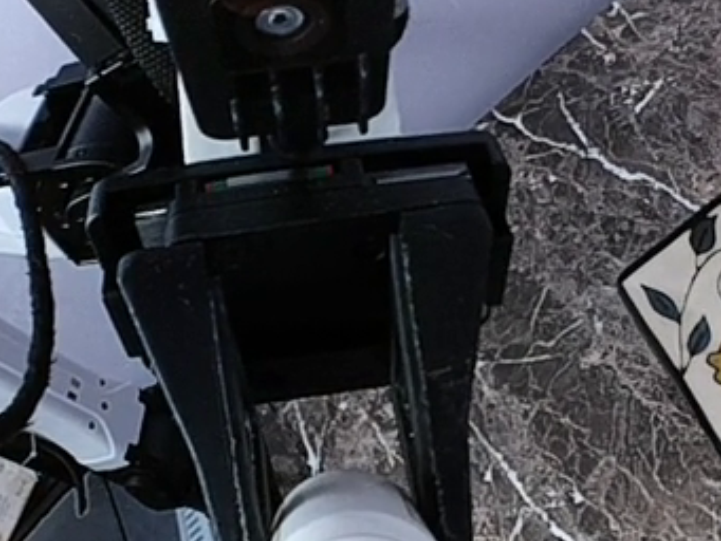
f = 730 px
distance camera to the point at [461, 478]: 13.2 centimeters
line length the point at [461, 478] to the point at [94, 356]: 71.3 centimeters
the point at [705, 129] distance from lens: 50.2 centimeters
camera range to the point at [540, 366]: 49.8 centimeters
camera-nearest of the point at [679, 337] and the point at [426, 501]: the point at [426, 501]
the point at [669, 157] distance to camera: 51.3 centimeters
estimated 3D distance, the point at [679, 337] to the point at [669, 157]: 16.2 centimeters
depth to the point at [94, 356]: 76.9 centimeters
